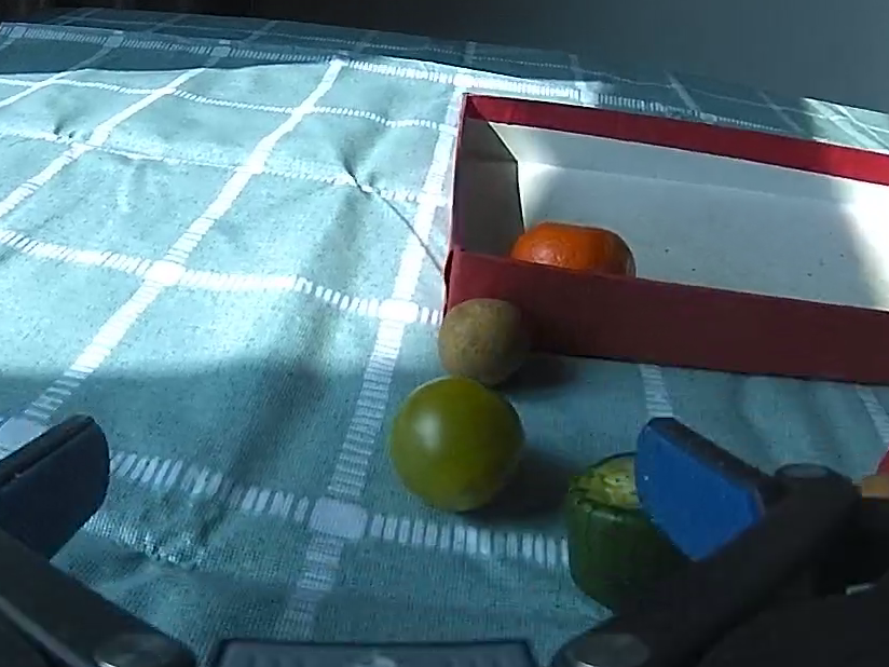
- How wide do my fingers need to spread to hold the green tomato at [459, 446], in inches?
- Roughly 1.3 in.
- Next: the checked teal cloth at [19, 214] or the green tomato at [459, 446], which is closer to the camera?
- The green tomato.
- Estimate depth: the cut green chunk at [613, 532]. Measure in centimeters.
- Roughly 15.6 cm.
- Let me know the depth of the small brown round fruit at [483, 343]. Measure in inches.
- Roughly 9.4 in.
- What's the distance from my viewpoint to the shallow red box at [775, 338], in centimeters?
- Roughly 25.3 cm.
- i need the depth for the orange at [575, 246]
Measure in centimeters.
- Roughly 26.6 cm.
